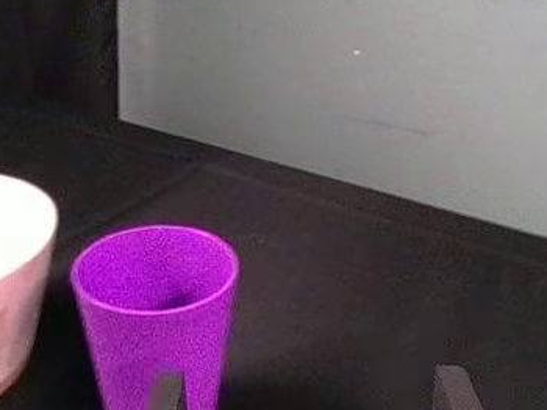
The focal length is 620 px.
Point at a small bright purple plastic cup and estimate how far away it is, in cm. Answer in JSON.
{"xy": [152, 285], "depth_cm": 27.4}
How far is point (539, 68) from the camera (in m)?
0.69
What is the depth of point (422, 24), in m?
0.74
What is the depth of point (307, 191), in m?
0.49
